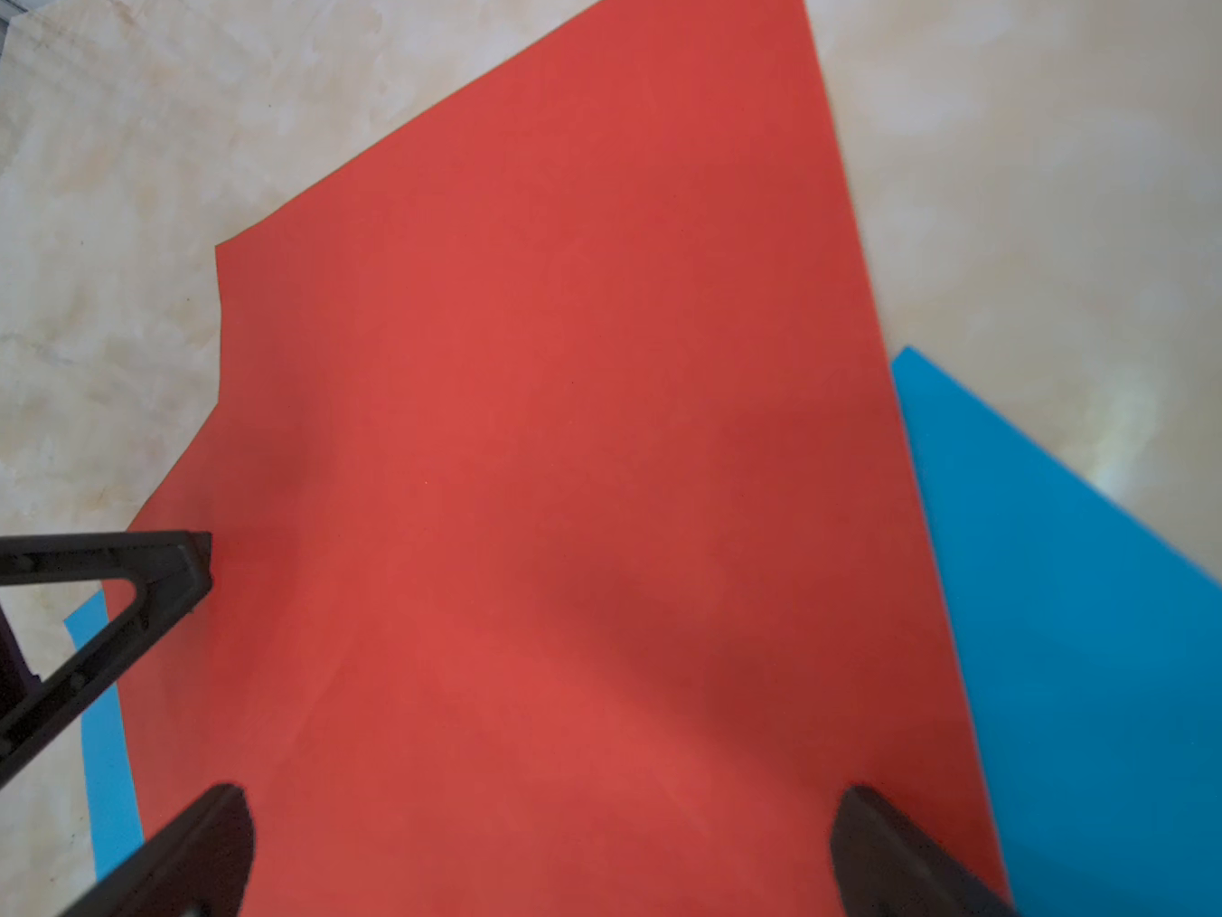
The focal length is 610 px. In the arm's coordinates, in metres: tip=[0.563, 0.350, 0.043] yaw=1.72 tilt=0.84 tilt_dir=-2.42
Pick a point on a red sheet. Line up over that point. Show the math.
Red sheet: at (558, 647)
Where the gripper would land: (614, 799)
Gap right in the picture ≈ -0.012 m
Gap up in the picture ≈ 0.026 m
Picture right, in the arm's axes = (cos(yaw), sin(yaw)) = (cos(1.72), sin(1.72)) = (-0.149, 0.989)
Picture up, in the arm's axes = (-sin(yaw), cos(yaw)) = (-0.989, -0.149)
Move = gap right × picture right + gap up × picture up = -0.012 × (-0.149, 0.989) + 0.026 × (-0.989, -0.149) = (-0.024, -0.016) m
New position = tip + move = (0.563, 0.350) + (-0.024, -0.016) = (0.539, 0.334) m
Length of the move = √((-0.024)² + (-0.016)²) = 0.029 m
Already lined up (within 0.02 m)? 0.029 ≥ 0.02, so no
